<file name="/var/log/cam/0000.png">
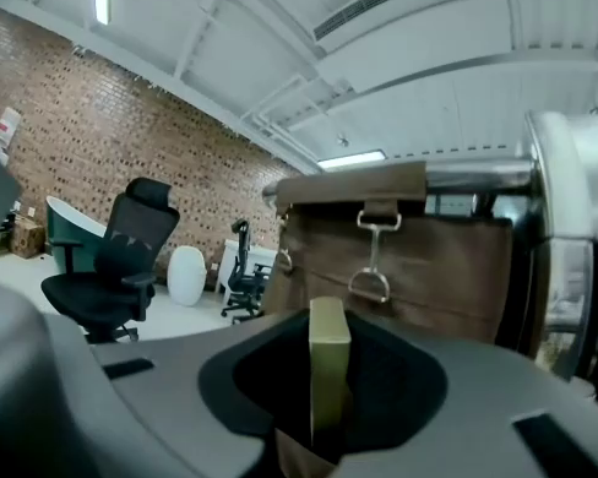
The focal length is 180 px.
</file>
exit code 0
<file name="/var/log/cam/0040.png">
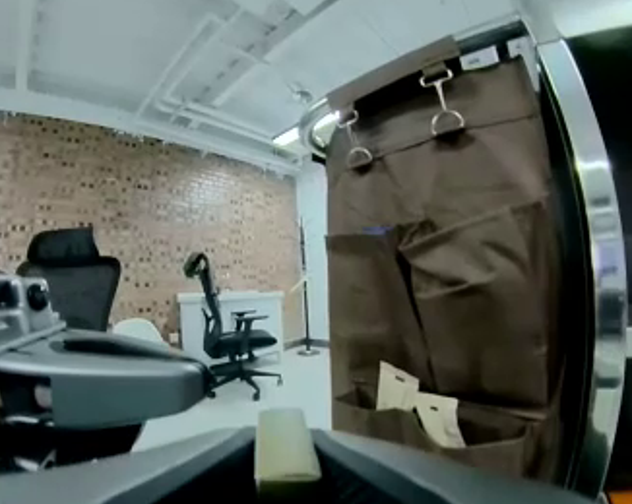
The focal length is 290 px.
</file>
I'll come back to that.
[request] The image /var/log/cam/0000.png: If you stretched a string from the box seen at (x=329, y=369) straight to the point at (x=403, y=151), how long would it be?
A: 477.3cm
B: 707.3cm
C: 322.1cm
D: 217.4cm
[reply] C
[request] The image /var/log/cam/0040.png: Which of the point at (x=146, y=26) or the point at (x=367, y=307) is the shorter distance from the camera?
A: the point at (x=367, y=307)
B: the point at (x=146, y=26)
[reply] A
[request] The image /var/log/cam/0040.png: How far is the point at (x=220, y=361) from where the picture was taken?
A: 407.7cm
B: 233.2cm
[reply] B
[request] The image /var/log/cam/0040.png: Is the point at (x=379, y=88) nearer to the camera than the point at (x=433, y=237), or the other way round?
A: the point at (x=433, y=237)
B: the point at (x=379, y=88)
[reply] A
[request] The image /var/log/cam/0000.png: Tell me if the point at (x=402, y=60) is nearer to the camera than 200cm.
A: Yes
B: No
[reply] A
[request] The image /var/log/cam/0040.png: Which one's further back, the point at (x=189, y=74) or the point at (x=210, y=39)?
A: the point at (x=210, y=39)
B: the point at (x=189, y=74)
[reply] B
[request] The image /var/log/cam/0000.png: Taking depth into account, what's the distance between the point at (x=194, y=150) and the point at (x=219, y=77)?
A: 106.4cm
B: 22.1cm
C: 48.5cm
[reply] A
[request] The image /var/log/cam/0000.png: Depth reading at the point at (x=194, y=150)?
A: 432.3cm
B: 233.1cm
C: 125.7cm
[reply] B
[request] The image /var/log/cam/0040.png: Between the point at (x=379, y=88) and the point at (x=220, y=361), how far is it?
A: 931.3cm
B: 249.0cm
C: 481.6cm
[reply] B
